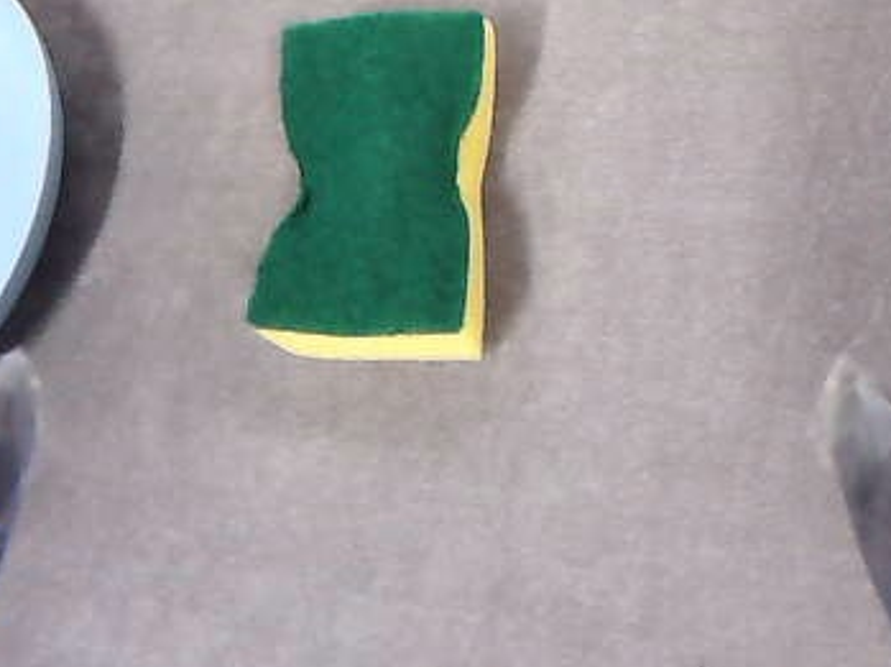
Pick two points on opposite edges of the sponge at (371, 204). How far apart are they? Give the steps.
Actual size: about 10.4 cm
Opposite edges: (364, 358), (380, 13)
Size in the image = sqrt((380 - 364)^2 + (358 - 13)^2) = 345 px
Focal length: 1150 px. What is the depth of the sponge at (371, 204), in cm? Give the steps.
Depth = focal length * actual size / size in the image = 1150 * 10.4 / 345 = 34.7 cm
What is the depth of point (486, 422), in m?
0.332
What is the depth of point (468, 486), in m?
0.328
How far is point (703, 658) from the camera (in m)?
0.293
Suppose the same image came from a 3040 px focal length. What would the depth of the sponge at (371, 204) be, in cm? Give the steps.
Depth = focal length * actual size / size in the image = 3040 * 10.4 / 345 = 91.6 cm
